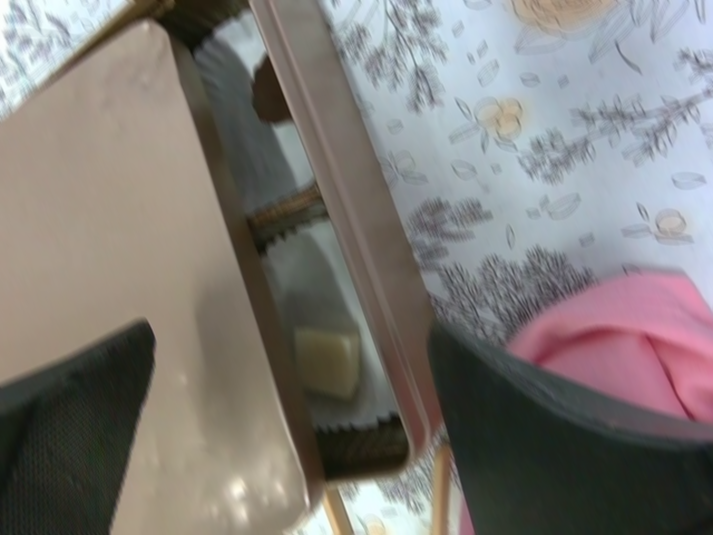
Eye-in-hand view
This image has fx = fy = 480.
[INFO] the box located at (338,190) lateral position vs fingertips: right 0.016 metres
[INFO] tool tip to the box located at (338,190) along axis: 0.050 metres
